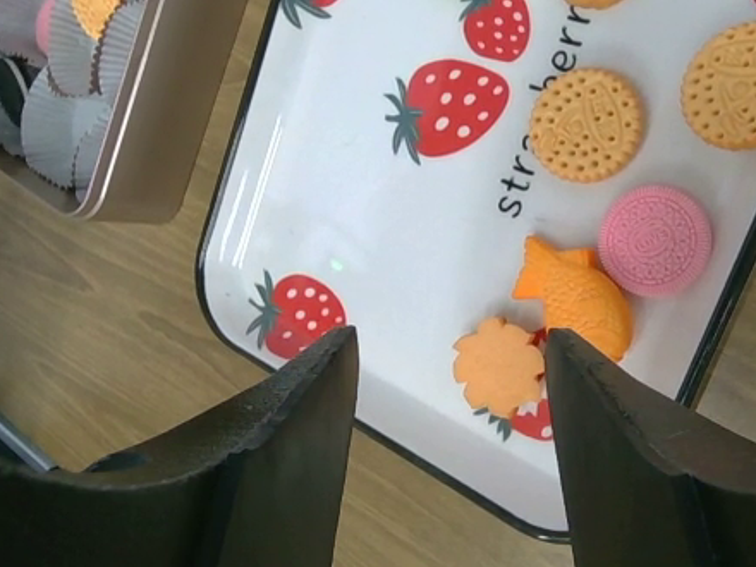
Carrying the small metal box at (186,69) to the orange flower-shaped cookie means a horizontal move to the right in the frame.
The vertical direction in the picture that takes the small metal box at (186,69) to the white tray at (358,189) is down.
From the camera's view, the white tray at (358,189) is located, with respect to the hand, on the left.
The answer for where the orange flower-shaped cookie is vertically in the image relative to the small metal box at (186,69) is down.
